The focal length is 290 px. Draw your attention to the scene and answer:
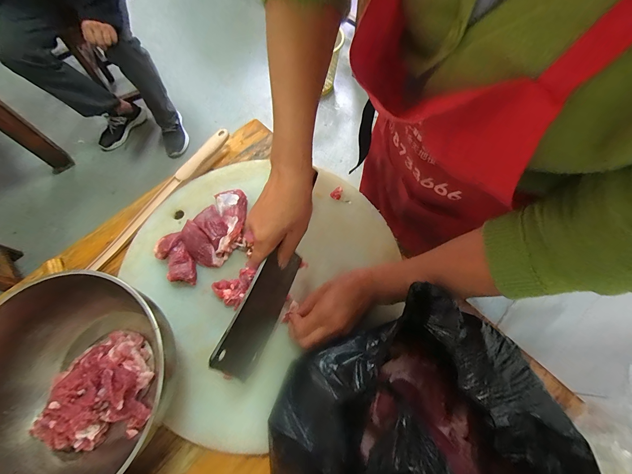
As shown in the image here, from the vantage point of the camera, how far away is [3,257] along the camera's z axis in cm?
117.3

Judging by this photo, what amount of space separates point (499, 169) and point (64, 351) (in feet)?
1.71

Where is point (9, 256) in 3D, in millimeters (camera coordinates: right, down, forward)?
(-1246, 81, 1168)

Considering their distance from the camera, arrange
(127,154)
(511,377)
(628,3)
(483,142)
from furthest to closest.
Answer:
1. (127,154)
2. (511,377)
3. (483,142)
4. (628,3)

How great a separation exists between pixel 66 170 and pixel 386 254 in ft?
5.79

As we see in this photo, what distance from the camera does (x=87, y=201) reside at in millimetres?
1404

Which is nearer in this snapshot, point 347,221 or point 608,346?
point 347,221

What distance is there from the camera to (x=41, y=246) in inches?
48.96

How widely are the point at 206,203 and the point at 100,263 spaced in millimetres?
181

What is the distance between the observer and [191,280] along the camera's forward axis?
417 millimetres

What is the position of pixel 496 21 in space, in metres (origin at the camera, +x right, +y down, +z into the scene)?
(0.096, -0.114, 0.152)

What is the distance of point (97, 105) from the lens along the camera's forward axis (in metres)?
1.41

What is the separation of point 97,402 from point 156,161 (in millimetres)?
1407

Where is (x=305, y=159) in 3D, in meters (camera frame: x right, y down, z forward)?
(-0.010, -0.080, 0.298)

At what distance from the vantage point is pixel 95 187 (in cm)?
145.1

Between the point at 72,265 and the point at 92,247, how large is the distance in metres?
0.04

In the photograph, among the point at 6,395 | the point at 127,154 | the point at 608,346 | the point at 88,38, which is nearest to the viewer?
the point at 6,395

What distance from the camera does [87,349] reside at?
38.3 centimetres

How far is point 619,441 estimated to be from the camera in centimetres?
32.0

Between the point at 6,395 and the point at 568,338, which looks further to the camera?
the point at 568,338

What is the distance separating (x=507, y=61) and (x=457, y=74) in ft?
0.12

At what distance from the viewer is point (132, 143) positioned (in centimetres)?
156.9

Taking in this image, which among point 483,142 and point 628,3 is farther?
point 483,142
